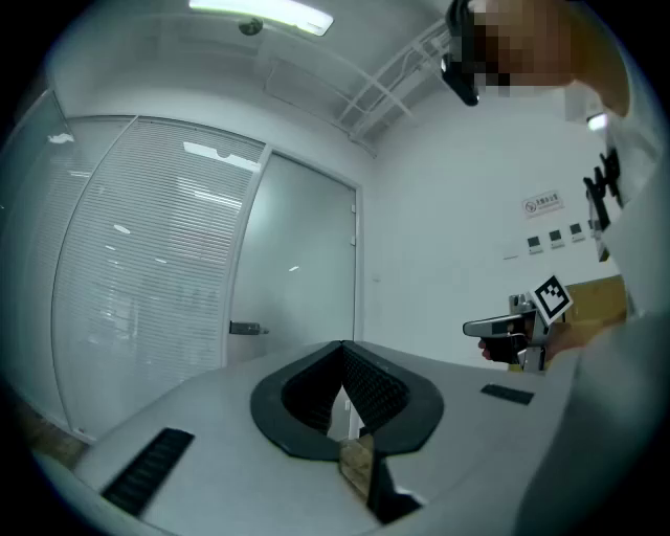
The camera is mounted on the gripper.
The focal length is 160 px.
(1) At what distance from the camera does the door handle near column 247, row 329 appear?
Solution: 31.1 inches
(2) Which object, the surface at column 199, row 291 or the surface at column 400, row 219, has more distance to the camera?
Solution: the surface at column 400, row 219
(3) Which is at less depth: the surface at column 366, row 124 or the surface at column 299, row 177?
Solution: the surface at column 299, row 177
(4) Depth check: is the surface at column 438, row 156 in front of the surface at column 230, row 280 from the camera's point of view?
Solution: nope
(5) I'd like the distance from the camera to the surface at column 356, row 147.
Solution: 68.6 inches
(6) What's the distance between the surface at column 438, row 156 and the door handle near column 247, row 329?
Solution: 80.9 inches
